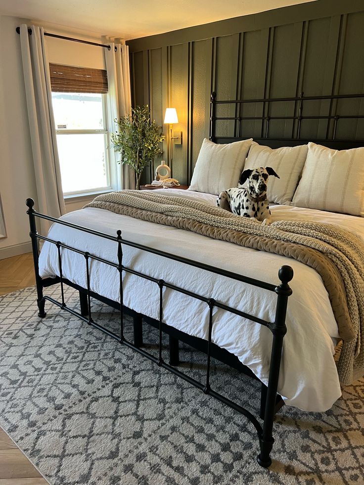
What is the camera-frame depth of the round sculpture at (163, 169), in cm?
447.3
